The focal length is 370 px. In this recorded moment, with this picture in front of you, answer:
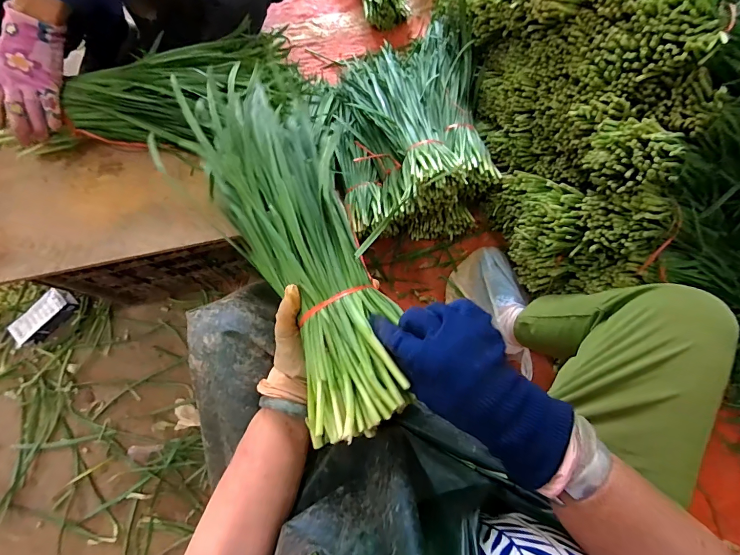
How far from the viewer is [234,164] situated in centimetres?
41.3

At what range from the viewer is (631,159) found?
54.1cm

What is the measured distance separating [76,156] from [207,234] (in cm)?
28.7

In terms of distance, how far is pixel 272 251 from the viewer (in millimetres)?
393

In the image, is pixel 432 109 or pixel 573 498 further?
pixel 432 109

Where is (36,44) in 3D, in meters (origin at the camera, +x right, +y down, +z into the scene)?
(-0.481, -0.336, 0.540)

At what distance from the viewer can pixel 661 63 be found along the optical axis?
1.769 feet

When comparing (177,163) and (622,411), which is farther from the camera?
(177,163)

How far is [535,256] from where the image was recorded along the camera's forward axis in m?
0.71

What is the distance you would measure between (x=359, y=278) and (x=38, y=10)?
24.26 inches

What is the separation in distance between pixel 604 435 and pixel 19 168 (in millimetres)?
941

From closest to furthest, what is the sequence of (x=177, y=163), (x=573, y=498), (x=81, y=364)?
(x=573, y=498)
(x=177, y=163)
(x=81, y=364)

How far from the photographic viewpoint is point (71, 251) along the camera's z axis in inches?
23.55

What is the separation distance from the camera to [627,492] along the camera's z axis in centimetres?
26.3

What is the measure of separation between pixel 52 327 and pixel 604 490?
106.7cm

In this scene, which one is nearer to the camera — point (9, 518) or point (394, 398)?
point (394, 398)

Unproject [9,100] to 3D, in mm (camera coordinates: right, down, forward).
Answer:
(-521, -255, 539)

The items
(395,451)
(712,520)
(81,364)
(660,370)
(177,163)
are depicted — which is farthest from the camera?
(81,364)

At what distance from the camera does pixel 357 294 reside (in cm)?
35.8

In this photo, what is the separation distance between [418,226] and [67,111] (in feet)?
2.13

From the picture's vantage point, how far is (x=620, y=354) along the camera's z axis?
1.409 ft

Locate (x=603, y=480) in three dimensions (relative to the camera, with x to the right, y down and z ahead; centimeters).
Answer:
(16.7, 14.6, 26.8)

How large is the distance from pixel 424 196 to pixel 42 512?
99.8cm
